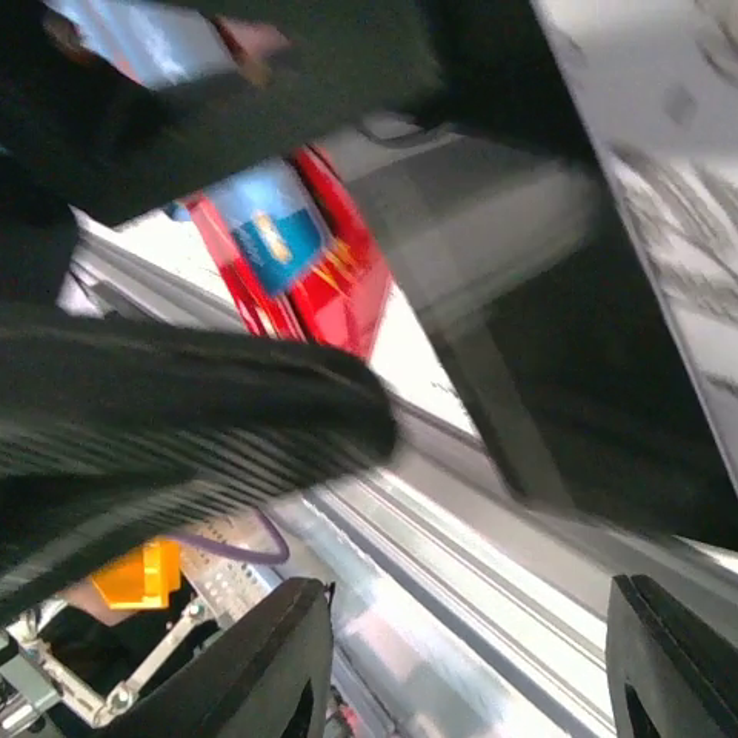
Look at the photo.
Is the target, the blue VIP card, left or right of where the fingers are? left
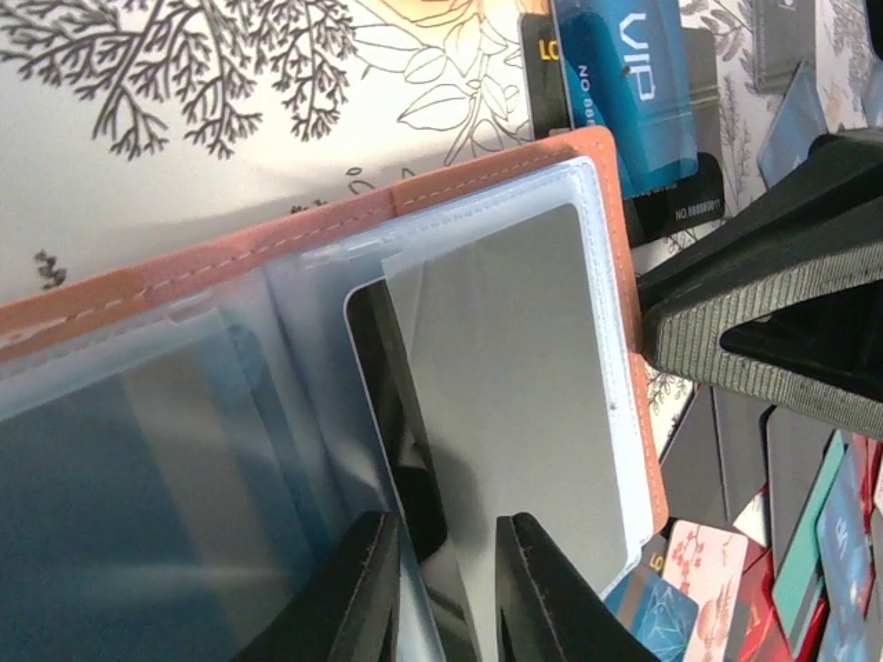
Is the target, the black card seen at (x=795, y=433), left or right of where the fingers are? right
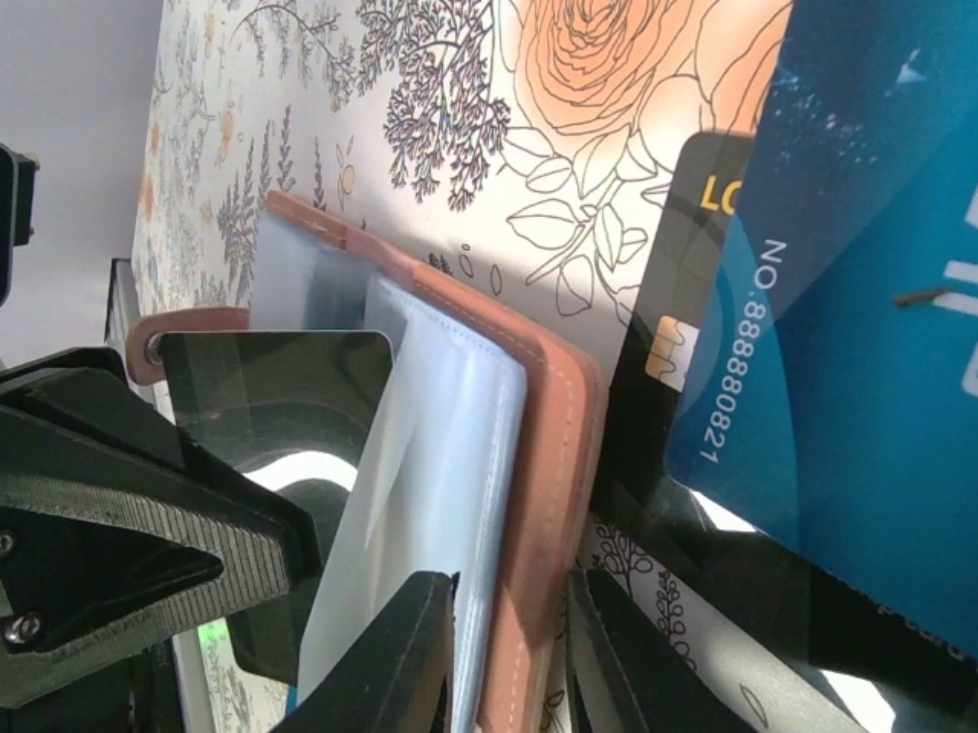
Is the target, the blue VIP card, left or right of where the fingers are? right
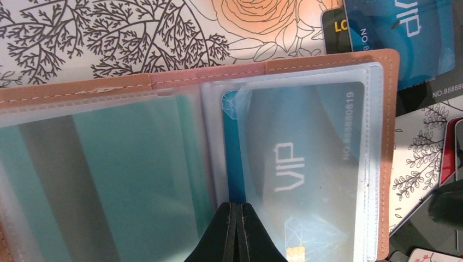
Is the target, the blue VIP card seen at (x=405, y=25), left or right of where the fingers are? right
